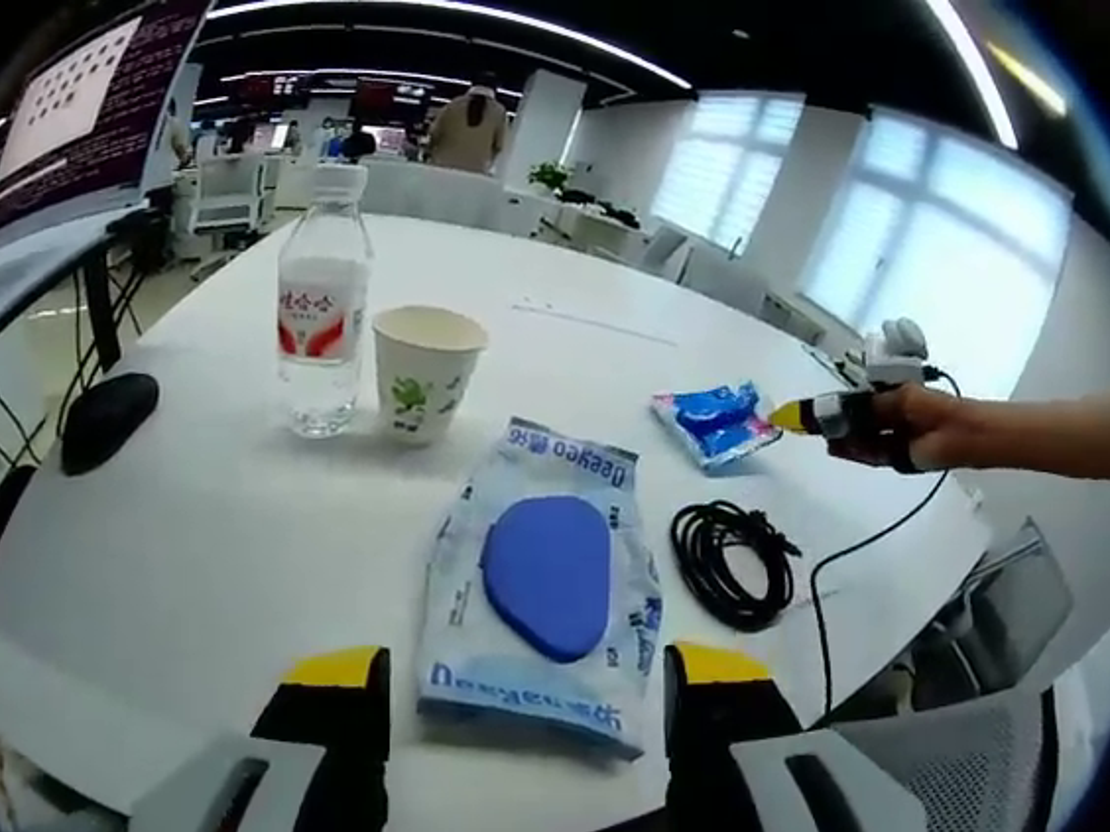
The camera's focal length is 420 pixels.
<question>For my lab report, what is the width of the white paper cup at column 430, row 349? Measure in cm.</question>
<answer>5.8 cm or so.</answer>
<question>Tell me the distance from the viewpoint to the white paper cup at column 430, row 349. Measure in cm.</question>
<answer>The depth is 22.3 cm.</answer>
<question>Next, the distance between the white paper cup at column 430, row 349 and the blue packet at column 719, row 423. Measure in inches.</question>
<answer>About 11.6 in apart.</answer>
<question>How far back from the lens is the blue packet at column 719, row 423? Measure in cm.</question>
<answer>It's about 38.4 cm away.</answer>
